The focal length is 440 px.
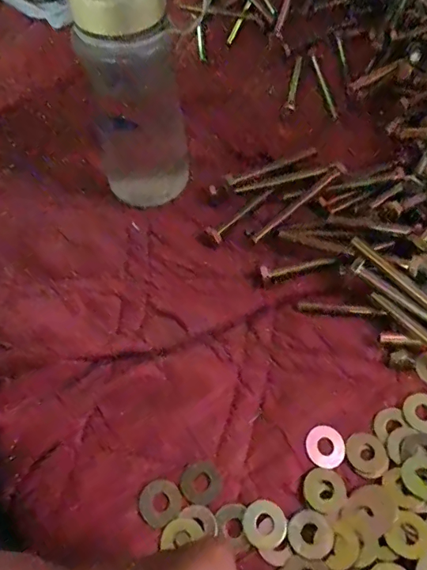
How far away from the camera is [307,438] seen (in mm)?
278

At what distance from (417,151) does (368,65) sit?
13.8cm

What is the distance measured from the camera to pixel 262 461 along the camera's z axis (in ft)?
0.892

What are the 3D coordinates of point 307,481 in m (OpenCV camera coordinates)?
(0.056, 0.117, 0.264)

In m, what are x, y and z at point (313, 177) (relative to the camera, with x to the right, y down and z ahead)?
(0.086, -0.093, 0.382)

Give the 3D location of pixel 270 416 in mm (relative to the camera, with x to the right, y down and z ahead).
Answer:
(37, 85, 287)

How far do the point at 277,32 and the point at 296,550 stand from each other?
50.8 cm

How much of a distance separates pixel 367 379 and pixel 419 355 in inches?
1.56

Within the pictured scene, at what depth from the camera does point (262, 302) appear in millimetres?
332

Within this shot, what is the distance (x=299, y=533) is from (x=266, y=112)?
382 mm

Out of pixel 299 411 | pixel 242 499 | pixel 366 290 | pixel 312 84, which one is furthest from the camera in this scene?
pixel 312 84

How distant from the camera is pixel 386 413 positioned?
285 mm

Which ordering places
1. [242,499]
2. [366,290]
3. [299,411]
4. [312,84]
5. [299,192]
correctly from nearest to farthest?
[242,499] < [299,411] < [366,290] < [299,192] < [312,84]

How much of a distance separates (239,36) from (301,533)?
505 mm

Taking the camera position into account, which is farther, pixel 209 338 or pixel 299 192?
pixel 299 192

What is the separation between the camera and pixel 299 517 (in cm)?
25.2

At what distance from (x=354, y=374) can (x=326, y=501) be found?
0.278 feet

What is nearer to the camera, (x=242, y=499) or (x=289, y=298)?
(x=242, y=499)

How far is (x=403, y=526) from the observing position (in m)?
0.244

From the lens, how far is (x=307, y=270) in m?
0.341

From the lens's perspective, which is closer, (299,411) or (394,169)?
(299,411)

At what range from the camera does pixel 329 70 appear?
48.3 cm

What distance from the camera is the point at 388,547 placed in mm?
237
